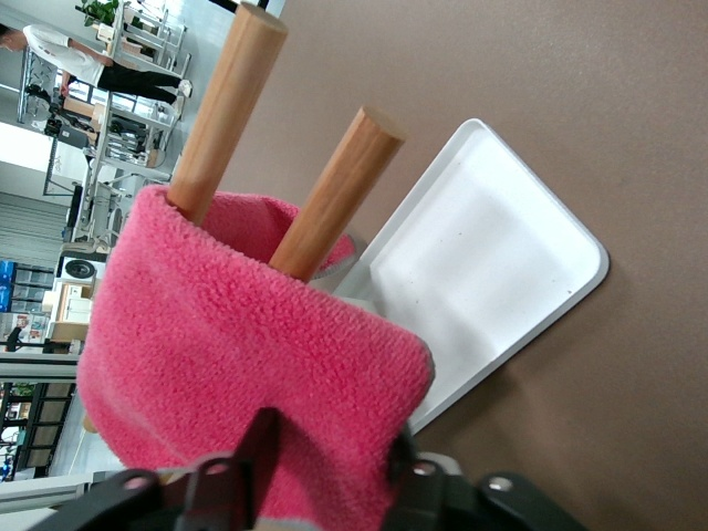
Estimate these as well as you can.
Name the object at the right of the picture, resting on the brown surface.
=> It is a white rectangular tray.
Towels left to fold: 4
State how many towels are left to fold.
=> There are 4 towels left to fold.
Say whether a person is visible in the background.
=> Yes, at the upper left.
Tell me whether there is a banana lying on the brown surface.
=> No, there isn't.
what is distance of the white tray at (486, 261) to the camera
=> 19 centimetres
